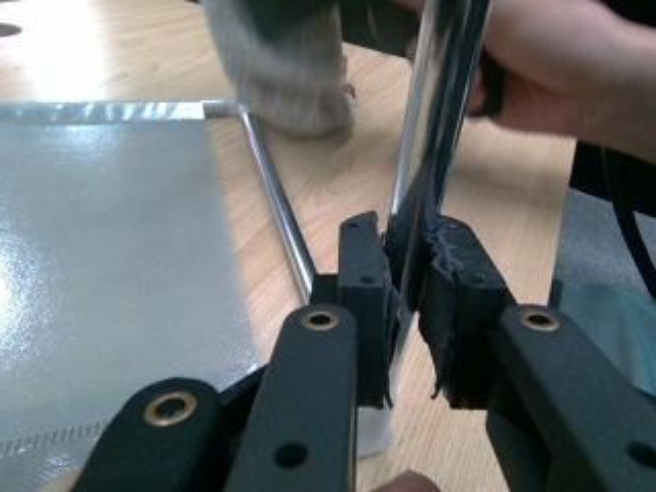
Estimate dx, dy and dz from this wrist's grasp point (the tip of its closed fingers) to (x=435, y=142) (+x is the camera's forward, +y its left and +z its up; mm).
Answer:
(-31, -3, 27)

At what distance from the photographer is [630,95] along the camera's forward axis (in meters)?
0.210

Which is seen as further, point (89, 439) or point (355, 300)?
point (89, 439)

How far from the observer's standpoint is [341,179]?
276 millimetres

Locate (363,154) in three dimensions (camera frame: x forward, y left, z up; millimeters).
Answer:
(304, -25, 62)

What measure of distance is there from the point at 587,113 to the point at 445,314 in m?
0.202

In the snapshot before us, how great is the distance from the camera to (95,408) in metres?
0.149

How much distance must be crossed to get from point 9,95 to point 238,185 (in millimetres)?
196

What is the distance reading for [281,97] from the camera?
1.000 feet

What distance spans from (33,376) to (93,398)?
2.4cm

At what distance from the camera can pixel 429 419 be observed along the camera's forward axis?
6.10 inches

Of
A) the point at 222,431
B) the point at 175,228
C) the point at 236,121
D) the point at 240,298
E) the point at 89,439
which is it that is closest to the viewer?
the point at 222,431

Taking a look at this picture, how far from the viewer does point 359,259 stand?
89 millimetres

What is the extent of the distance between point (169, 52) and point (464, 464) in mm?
431

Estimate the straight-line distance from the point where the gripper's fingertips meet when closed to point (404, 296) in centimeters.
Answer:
1.6

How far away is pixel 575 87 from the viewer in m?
0.216

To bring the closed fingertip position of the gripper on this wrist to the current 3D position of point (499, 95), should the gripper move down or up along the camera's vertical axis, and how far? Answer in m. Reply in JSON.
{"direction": "up", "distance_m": 0.092}

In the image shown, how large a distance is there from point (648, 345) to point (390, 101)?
10.57 inches

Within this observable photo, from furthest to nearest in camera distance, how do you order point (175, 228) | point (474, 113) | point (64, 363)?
point (474, 113) → point (175, 228) → point (64, 363)

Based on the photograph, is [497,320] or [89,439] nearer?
[497,320]

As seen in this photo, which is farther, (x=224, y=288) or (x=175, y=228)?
(x=175, y=228)

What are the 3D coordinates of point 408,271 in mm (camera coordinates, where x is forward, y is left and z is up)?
(95, -18, -5)

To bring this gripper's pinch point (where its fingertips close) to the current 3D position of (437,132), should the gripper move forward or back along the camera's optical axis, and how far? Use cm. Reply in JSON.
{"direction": "back", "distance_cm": 3.3}

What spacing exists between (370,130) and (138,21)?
1.084 feet

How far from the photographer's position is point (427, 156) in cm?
8.3

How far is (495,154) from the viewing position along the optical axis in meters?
0.325

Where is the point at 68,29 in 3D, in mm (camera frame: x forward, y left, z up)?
(453, 255, 213)
